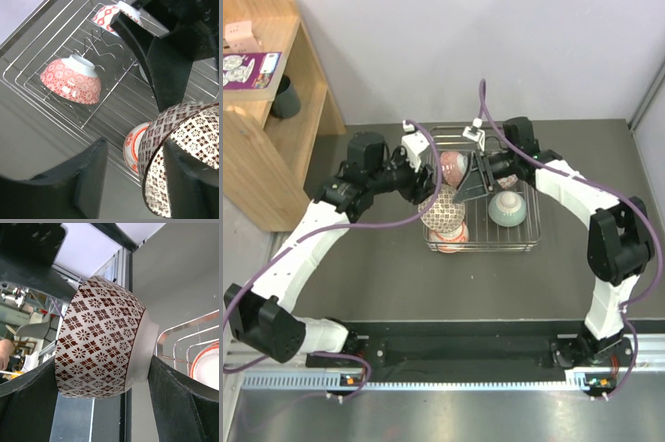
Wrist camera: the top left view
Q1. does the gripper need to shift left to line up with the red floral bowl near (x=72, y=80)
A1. Yes.

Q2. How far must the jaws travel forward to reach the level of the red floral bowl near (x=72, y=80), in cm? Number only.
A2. 16.9

